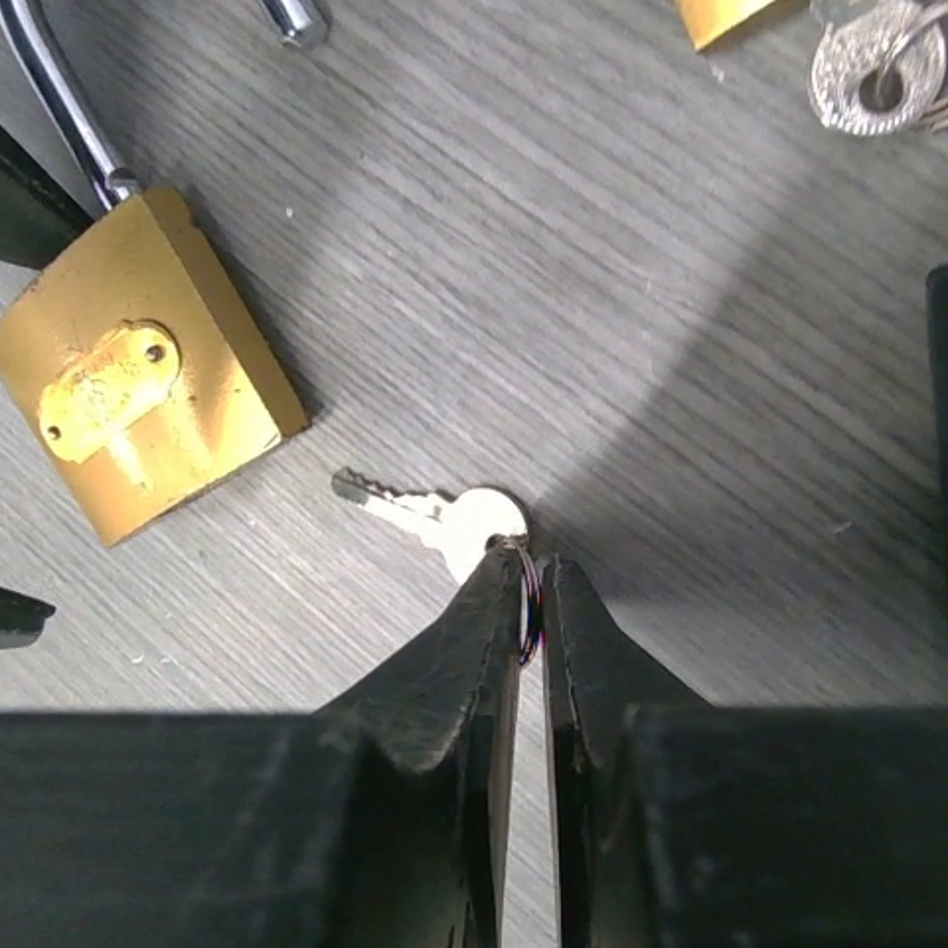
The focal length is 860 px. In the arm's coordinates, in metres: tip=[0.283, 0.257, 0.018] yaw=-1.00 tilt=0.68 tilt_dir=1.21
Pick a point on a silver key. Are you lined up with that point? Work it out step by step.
Silver key: pixel (459, 524)
Where the gripper would land if lowered vertically: (543, 561)
Gap right in the image ~ -0.017 m
Gap up in the image ~ 0.005 m
Image right, in the arm's axes = (cos(yaw), sin(yaw)) = (cos(-1.00), sin(-1.00)) = (0.540, -0.841)
Image up, in the arm's axes = (-sin(yaw), cos(yaw)) = (0.841, 0.540)
Move = gap right * image right + gap up * image up = -0.017 * (0.540, -0.841) + 0.005 * (0.841, 0.540) = (-0.005, 0.017) m
New position = tip + move = (0.283, 0.257) + (-0.005, 0.017) = (0.278, 0.274) m
Distance to move = sqrt((-0.005)**2 + 0.017**2) = 0.018 m
Lined up (within 0.02 m)? 0.018 < 0.02, so yes
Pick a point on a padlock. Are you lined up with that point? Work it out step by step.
Padlock: pixel (127, 350)
Where the gripper would land if lowered vertically: (543, 561)
Gap right in the image ~ -0.075 m
Gap up in the image ~ 0.035 m
Image right, in the arm's axes = (cos(yaw), sin(yaw)) = (cos(-1.00), sin(-1.00)) = (0.540, -0.841)
Image up, in the arm's axes = (-sin(yaw), cos(yaw)) = (0.841, 0.540)
Move = gap right * image right + gap up * image up = -0.075 * (0.540, -0.841) + 0.035 * (0.841, 0.540) = (-0.011, 0.082) m
New position = tip + move = (0.283, 0.257) + (-0.011, 0.082) = (0.272, 0.339) m
Distance to move = sqrt((-0.011)**2 + 0.082**2) = 0.083 m
Lined up (within 0.02 m)? 0.083 >= 0.02, so no
